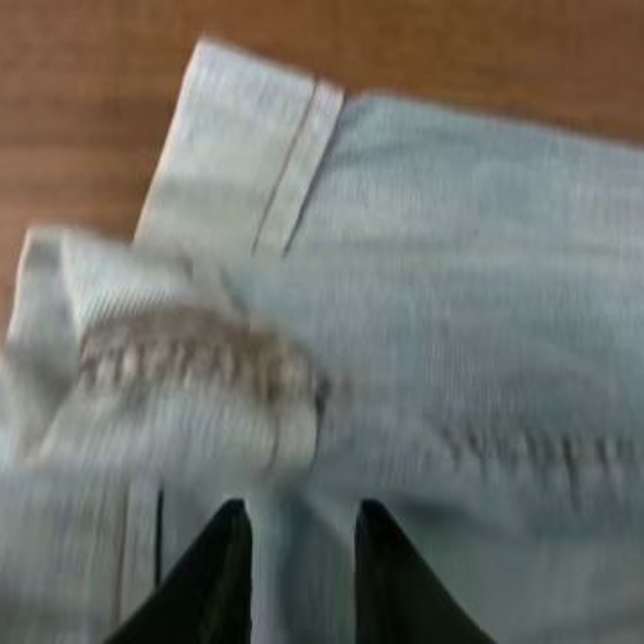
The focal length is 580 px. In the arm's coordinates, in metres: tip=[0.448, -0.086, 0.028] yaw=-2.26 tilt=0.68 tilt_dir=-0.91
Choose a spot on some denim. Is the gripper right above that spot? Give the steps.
Denim: at (576, 310)
Going straight down, the gripper lands at: (273, 504)
Offset right in the image ≈ 0.079 m
Offset up in the image ≈ 0.048 m
Image right, in the arm's axes = (cos(yaw), sin(yaw)) = (cos(-2.26), sin(-2.26)) = (-0.636, -0.772)
Image up, in the arm's axes = (-sin(yaw), cos(yaw)) = (0.772, -0.636)
Move = offset right · image right + offset up · image up = 0.079 · (-0.636, -0.772) + 0.048 · (0.772, -0.636) = (-0.013, -0.092) m
Goal = tip + move = (0.448, -0.086) + (-0.013, -0.092) = (0.435, -0.178) m
Distance to move = √((-0.013)² + (-0.092)²) = 0.093 m
Lined up (within 0.02 m)? 0.093 ≥ 0.02, so no
